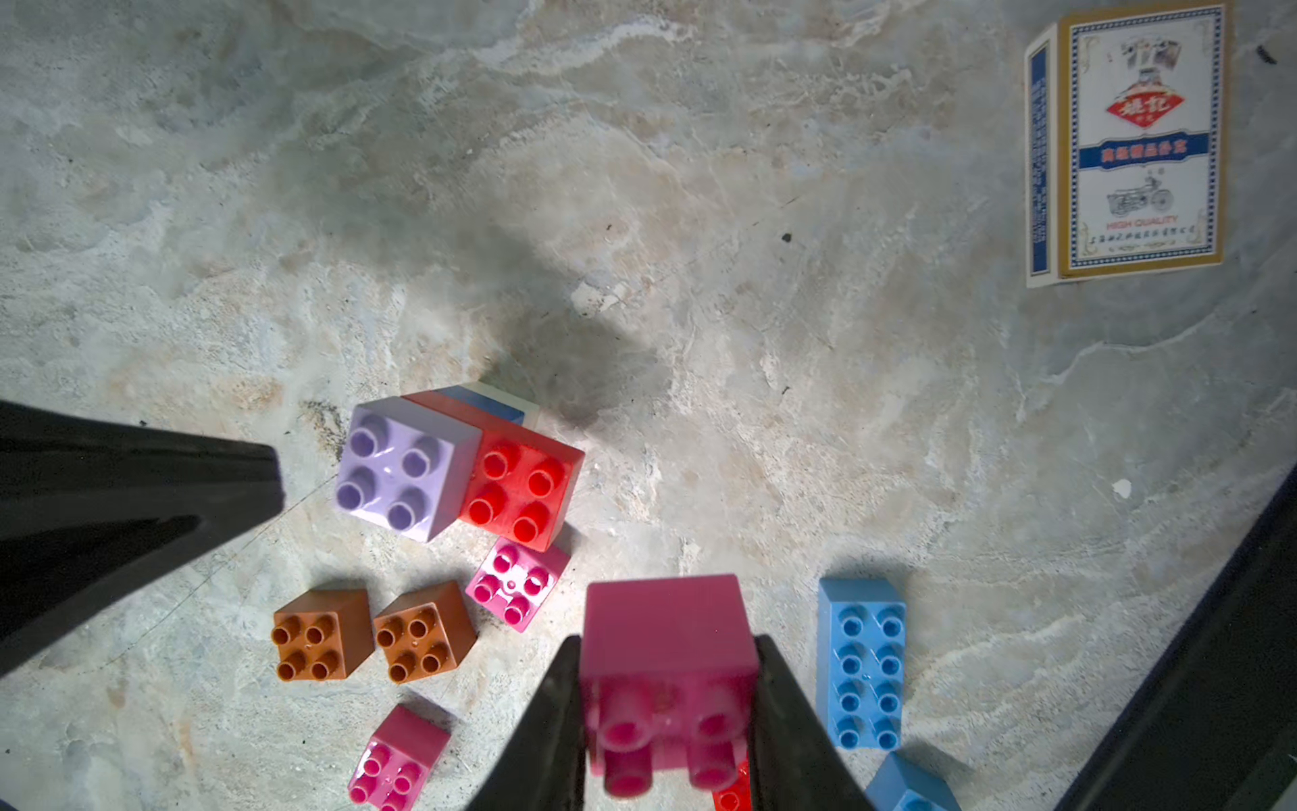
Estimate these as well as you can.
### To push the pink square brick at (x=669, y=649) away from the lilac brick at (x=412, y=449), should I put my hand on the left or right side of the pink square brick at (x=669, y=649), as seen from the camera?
left

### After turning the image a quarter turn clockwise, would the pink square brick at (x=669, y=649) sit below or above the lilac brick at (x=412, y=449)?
below

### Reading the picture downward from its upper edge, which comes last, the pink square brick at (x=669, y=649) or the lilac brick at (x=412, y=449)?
the pink square brick

